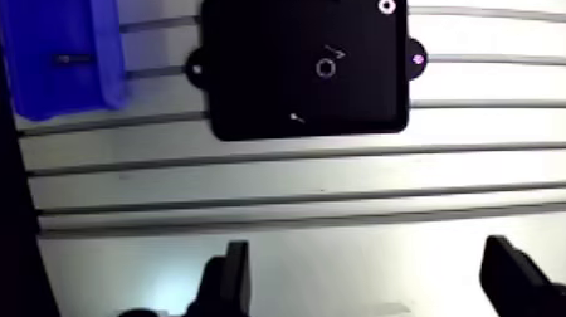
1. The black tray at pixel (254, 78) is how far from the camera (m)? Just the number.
0.481
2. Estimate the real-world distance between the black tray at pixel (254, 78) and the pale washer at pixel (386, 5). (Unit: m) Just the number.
0.152
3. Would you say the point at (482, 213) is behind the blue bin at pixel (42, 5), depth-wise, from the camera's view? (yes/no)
yes
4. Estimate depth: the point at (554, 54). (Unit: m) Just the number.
0.472
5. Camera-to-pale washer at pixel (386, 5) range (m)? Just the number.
0.459
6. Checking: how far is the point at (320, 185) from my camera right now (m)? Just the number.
0.523
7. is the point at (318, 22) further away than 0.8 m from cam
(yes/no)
no
